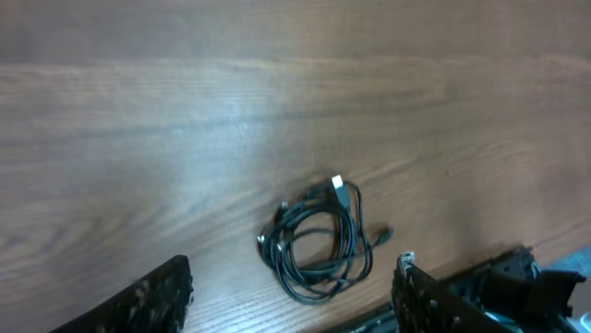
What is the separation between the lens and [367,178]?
443 millimetres

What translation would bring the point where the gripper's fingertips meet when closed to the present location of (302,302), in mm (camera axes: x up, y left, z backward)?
(-141, -9, -291)

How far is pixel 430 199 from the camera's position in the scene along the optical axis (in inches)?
19.28

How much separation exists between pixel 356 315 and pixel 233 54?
39.2 cm

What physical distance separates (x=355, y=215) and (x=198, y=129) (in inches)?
9.53

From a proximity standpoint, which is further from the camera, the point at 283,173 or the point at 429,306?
the point at 283,173

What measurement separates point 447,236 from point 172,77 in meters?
0.479

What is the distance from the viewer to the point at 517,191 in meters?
0.580

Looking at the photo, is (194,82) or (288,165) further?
(288,165)

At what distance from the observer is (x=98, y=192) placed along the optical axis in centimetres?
31.0

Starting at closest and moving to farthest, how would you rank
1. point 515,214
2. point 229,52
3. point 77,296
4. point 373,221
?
point 77,296 → point 229,52 → point 373,221 → point 515,214

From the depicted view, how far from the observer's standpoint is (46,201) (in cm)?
29.3

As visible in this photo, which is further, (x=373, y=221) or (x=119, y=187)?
(x=373, y=221)

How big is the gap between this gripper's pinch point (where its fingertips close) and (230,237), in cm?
28.2

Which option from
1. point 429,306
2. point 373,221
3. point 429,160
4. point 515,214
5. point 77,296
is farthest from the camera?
point 515,214

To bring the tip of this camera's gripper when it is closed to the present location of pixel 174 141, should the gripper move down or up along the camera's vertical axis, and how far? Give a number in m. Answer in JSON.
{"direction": "up", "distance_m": 0.063}

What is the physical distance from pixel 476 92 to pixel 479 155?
0.378ft

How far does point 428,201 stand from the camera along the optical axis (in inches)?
19.20

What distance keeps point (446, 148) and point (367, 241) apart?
223 mm

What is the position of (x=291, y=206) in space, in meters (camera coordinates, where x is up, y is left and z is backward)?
(-0.051, 0.007, -0.384)

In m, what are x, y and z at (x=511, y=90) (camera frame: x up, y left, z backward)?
(0.151, -0.424, -0.587)

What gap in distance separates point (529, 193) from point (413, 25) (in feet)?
1.341

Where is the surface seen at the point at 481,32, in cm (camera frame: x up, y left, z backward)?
(25.2, -34.9, -56.0)

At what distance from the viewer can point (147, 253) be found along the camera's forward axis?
0.325 meters

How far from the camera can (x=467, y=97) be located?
1.757 feet

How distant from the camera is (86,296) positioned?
302 mm

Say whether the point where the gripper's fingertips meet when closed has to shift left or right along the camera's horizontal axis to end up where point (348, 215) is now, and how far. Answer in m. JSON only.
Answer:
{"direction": "right", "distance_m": 0.070}
